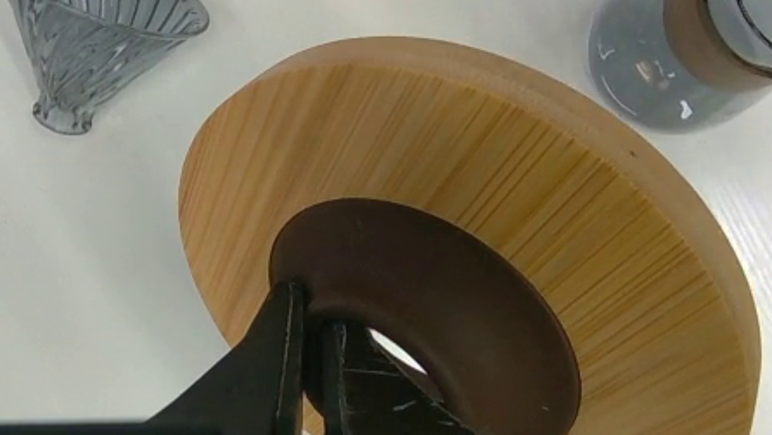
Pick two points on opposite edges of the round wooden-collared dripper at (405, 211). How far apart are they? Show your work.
Physical size ≈ 10.4 cm
Endpoints: (191, 148), (755, 315)
Apparent size = √((755 - 191)² + (315 - 148)²) = 588 px
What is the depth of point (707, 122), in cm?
35.6
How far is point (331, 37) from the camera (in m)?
0.37
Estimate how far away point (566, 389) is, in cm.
11.6
